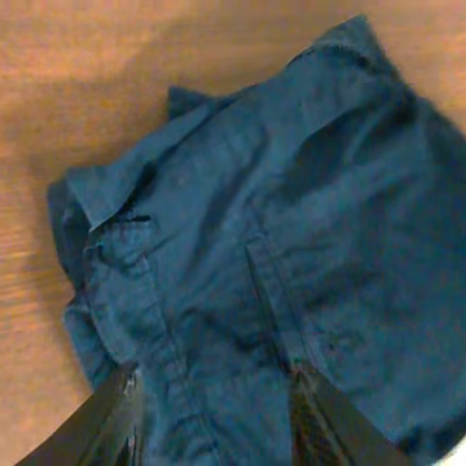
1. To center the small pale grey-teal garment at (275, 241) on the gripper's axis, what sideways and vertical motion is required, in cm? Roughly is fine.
right by 4 cm / down by 5 cm
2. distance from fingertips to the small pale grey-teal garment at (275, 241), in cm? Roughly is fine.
19 cm
